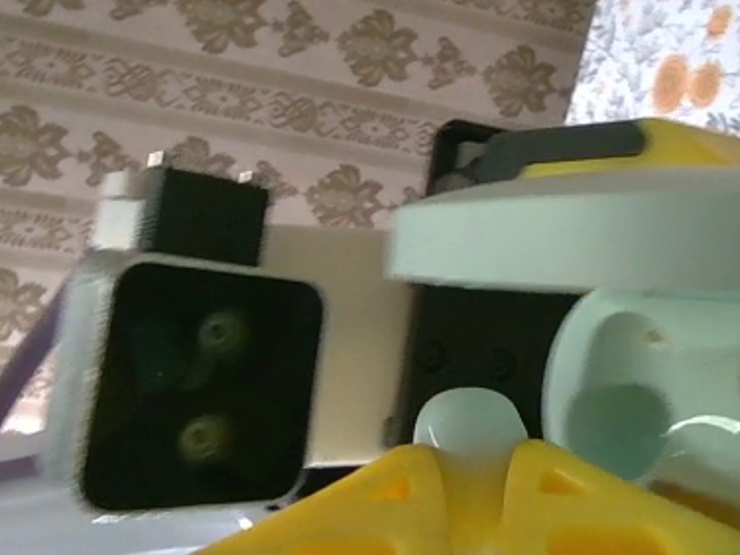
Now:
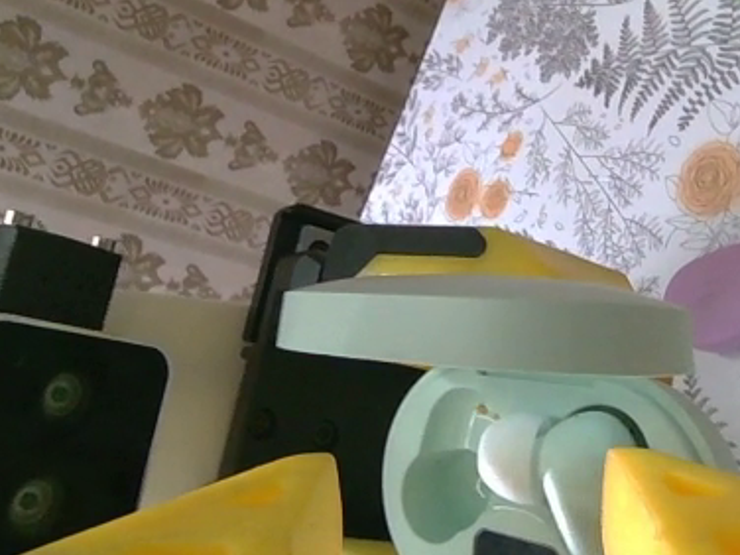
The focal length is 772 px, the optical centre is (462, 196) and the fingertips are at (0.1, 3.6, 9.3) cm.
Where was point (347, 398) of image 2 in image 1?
[522, 325]
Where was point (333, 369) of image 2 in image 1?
[501, 295]
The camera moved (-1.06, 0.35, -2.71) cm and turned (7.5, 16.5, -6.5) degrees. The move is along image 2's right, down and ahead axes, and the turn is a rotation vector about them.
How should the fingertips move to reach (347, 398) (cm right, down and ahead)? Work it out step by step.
Same point in image 1: (522, 325)
Lens distortion: small
Corrected for the turn = (522, 325) rotated by (-7.5, -16.5, 6.5) degrees = (273, 430)
Shift in x = 273 - 347 = -74 px
Pixels from centre = 273 - 462 = -189 px
Depth = (focal length * move right - pixels from centre * move ahead) / shift = (772 * (-1.06) - (-189) * (-2.71)) / (-74) = (-818.32 - 512.19) / (-74) = -1330.51 / (-74) = 18.0 cm
Right of the camera = (x - centre x) * depth / focal length = (347 - 462) * 18.0 / 772 = -2.7 cm
Down from the camera = (y - centre y) * depth / focal length = (398 - 196) * 18.0 / 772 = 4.7 cm
Offset = (right, down, depth) - fingertips = (-2.7, 4.7, 18.0) - (0.1, 3.6, 9.3) = (-2.8, 1.1, 8.7) cm
Would the fingertips close on that exact spot? no
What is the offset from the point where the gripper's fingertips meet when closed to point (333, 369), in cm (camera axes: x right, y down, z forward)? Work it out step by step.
Same point in image 1: (501, 295)
Lens distortion: small
Corrected for the turn = (501, 295) rotated by (-7.5, -16.5, 6.5) degrees = (255, 396)
Shift in x = 255 - 333 = -78 px
Pixels from centre = 255 - 462 = -207 px
Depth = (focal length * move right - pixels from centre * move ahead) / shift = (772 * (-1.06) - (-207) * (-2.71)) / (-78) = (-818.32 - 560.97) / (-78) = -1379.29 / (-78) = 17.7 cm
Right of the camera = (x - centre x) * depth / focal length = (333 - 462) * 17.7 / 772 = -3.0 cm
Down from the camera = (y - centre y) * depth / focal length = (369 - 196) * 17.7 / 772 = 4.0 cm
Offset = (right, down, depth) - fingertips = (-3.0, 4.0, 17.7) - (0.1, 3.6, 9.3) = (-3.1, 0.4, 8.4) cm
Would the fingertips close on that exact spot? no
